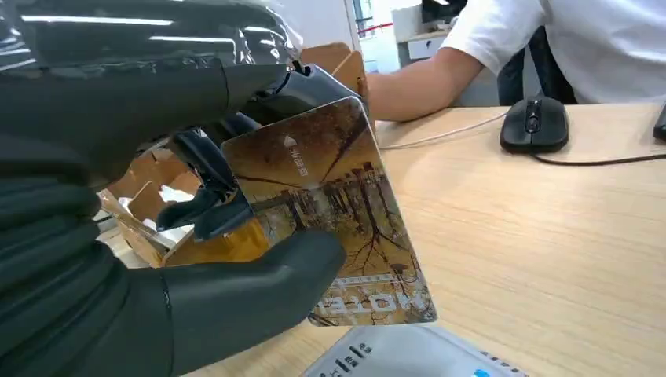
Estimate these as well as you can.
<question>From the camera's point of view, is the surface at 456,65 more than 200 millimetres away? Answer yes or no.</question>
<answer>Yes</answer>
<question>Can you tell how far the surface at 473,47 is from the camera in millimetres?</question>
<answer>Roughly 523 millimetres</answer>
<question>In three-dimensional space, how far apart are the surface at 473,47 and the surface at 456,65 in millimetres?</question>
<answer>Roughly 37 millimetres</answer>
